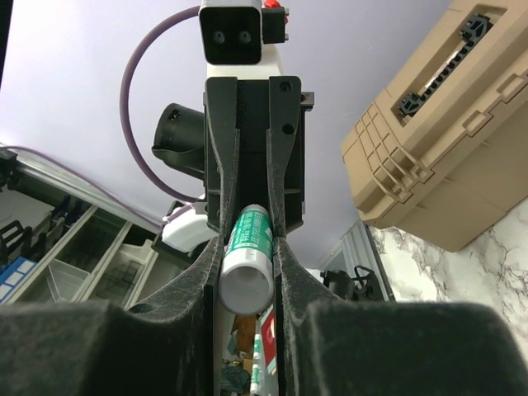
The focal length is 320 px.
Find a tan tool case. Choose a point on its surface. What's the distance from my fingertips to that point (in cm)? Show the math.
Where the fingertips would meet: at (253, 242), depth ≈ 14.9 cm
Tan tool case: at (435, 154), depth ≈ 41.3 cm
Ahead = object depth − fingertip depth = 41.3 − 14.9 = 26.4 cm
Right of the fingertips ≈ 22.2 cm
Down from the fingertips ≈ -7.8 cm
Total distance = √(ahead² + right² + down²) = √(26.4² + 22.2² + (-7.8)²) = 35.4 cm
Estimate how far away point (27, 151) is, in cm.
80.9
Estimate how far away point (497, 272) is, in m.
0.465
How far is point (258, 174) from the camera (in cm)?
22.7
